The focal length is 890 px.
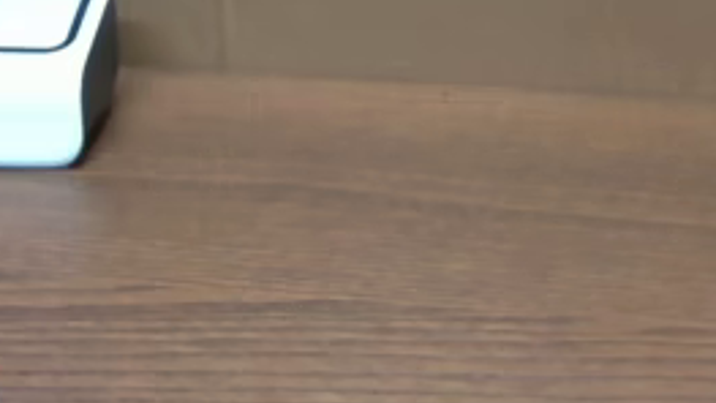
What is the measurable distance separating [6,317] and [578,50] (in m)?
0.40

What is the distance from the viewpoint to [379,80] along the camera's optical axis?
635 mm

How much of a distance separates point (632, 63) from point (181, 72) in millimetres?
324

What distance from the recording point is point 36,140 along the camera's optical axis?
0.51 meters

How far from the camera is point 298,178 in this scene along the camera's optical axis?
51.3cm

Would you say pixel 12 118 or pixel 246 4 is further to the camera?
pixel 246 4

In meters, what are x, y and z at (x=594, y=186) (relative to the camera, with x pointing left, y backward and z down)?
(-0.138, -0.508, -0.009)

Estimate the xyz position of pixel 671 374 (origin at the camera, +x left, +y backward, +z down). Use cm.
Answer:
(-13.3, -37.5, 7.3)

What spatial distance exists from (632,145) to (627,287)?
0.494 ft

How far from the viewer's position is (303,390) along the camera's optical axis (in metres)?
0.37

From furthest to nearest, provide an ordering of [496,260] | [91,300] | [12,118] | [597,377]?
[12,118] → [496,260] → [91,300] → [597,377]

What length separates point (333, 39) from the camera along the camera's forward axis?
62.7cm

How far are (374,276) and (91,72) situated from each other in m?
0.22

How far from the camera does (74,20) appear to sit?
523 millimetres

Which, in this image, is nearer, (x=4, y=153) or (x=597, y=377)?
(x=597, y=377)

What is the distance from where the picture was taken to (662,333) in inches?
15.62

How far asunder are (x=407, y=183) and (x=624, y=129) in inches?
6.45

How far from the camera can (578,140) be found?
1.823 feet

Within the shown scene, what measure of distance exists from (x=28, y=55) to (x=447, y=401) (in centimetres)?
30.7

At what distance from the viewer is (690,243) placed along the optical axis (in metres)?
0.46

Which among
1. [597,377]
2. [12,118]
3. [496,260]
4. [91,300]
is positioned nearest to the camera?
[597,377]

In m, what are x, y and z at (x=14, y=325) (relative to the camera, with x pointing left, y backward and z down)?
(0.149, -0.402, 0.053)

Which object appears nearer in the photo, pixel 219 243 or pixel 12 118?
pixel 219 243
